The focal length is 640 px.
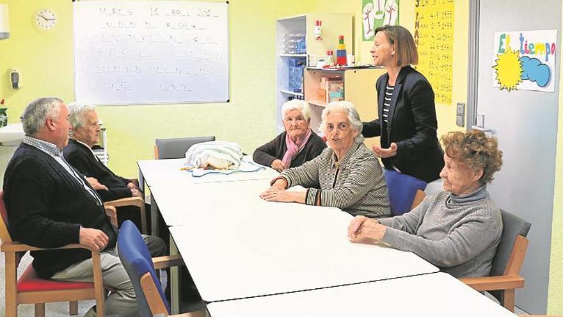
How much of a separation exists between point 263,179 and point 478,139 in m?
1.55

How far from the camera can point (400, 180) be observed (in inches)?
121

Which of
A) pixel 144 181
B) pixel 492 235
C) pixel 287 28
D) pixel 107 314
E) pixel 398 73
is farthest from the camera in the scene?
pixel 287 28

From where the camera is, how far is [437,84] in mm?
4324

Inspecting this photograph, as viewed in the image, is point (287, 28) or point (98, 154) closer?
point (98, 154)

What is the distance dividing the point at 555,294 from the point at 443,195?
1.12 m

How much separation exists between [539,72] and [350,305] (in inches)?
82.0

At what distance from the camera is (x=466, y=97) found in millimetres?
3959

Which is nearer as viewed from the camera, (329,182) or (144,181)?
(329,182)

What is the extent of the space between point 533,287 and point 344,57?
2611mm

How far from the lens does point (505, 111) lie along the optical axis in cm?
358

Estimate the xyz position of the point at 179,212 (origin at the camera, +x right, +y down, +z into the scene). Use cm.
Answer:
(-46, 24, 287)

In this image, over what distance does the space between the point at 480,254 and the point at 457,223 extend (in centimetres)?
14

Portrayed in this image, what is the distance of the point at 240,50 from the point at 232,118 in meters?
0.73

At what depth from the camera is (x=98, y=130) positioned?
376 centimetres

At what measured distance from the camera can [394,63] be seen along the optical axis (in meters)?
3.50

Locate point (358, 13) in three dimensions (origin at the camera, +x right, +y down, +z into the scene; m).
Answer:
(0.67, -1.26, 5.55)

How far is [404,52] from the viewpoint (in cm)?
348

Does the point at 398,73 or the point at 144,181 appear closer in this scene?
the point at 398,73

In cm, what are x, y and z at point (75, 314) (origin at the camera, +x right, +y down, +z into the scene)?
(-114, 86, 354)

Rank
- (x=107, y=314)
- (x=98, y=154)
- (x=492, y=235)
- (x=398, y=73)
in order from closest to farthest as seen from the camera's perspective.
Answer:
(x=492, y=235) → (x=107, y=314) → (x=398, y=73) → (x=98, y=154)

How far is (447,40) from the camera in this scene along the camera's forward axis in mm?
4148

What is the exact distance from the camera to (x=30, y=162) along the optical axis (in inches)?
107
